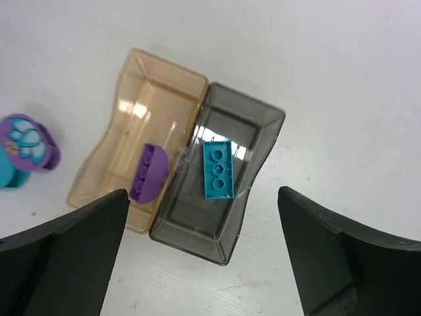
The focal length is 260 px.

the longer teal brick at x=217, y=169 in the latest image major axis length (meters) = 0.064
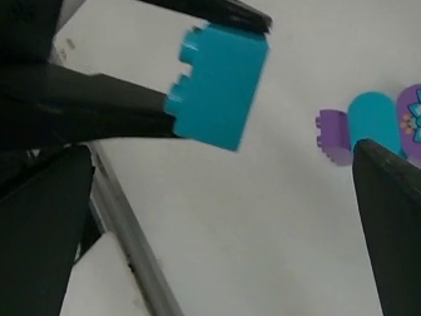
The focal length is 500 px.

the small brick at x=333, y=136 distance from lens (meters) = 0.386
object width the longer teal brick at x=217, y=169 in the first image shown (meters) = 0.033
